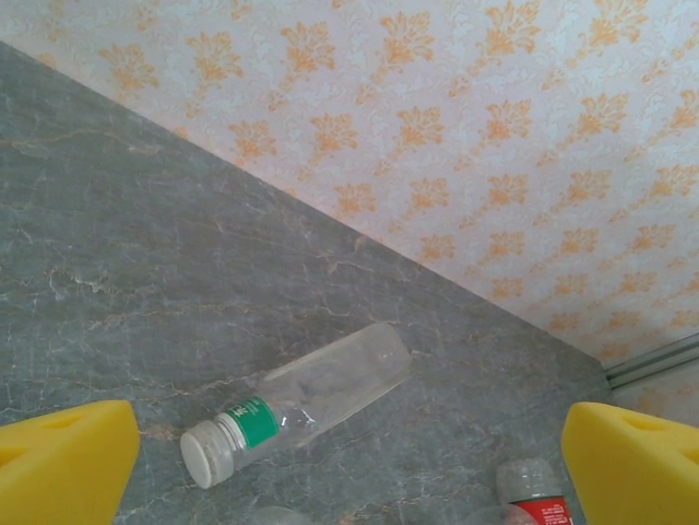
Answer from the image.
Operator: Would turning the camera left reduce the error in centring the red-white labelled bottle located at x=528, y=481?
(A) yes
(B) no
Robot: (B)
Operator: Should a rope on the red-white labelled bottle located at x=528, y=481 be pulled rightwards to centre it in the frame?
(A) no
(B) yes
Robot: (A)
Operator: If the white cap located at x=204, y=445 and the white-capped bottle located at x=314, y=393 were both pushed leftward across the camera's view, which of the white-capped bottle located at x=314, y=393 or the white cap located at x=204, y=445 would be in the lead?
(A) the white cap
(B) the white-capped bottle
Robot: (A)
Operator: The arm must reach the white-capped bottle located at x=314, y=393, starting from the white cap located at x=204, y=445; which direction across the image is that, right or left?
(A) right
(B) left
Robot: (A)
